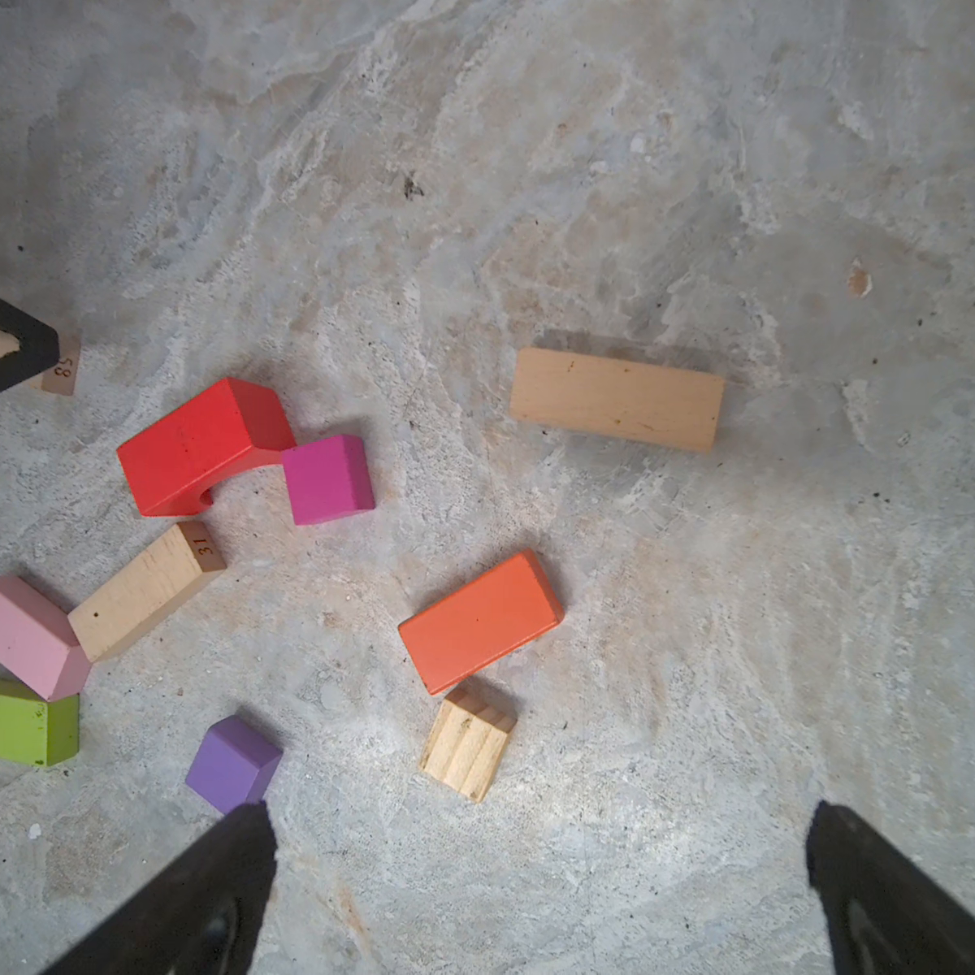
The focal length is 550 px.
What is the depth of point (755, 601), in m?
0.203
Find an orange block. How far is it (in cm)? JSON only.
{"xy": [502, 611], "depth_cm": 20.9}
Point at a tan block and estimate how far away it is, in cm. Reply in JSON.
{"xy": [177, 563], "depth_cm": 24.1}
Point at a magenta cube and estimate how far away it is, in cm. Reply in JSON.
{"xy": [323, 469], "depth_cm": 22.2}
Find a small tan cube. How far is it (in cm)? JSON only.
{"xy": [470, 736], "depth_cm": 21.4}
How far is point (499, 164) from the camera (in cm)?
21.8
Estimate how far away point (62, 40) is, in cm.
26.0
